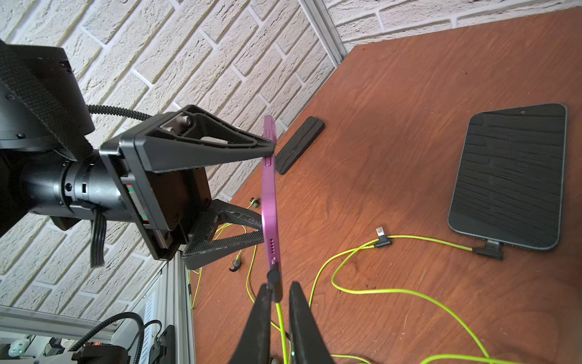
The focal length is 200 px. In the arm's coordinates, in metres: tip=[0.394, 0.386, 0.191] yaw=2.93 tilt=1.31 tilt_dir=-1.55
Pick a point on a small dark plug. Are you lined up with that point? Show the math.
Small dark plug: pixel (274, 278)
Going straight down, the gripper lands at: (399, 343)
Gap right in the image ≈ 0.003 m
Gap up in the image ≈ 0.004 m
Image right, in the arm's axes = (cos(yaw), sin(yaw)) = (cos(2.93), sin(2.93)) = (-0.978, 0.210)
Image up, in the arm's axes = (-sin(yaw), cos(yaw)) = (-0.210, -0.978)
Move = gap right · image right + gap up · image up = 0.003 · (-0.978, 0.210) + 0.004 · (-0.210, -0.978) = (-0.004, -0.003) m
Target = tip + move = (0.394, 0.386) + (-0.004, -0.003) = (0.390, 0.383) m
Distance to move = √((-0.004)² + (-0.003)²) = 0.005 m
Lined up (within 0.02 m)? 0.005 < 0.02, so yes
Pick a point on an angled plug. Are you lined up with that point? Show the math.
Angled plug: pixel (488, 250)
Going straight down, the gripper lands at: (399, 343)
Gap right in the image ≈ 0.097 m
Gap up in the image ≈ 0.055 m
Image right, in the arm's axes = (cos(yaw), sin(yaw)) = (cos(2.93), sin(2.93)) = (-0.978, 0.210)
Image up, in the arm's axes = (-sin(yaw), cos(yaw)) = (-0.210, -0.978)
Move = gap right · image right + gap up · image up = 0.097 · (-0.978, 0.210) + 0.055 · (-0.210, -0.978) = (-0.106, -0.033) m
Target = tip + move = (0.394, 0.386) + (-0.106, -0.033) = (0.288, 0.353) m
Distance to move = √((-0.106)² + (-0.033)²) = 0.111 m
Lined up (within 0.02 m)? 0.111 ≥ 0.02, so no
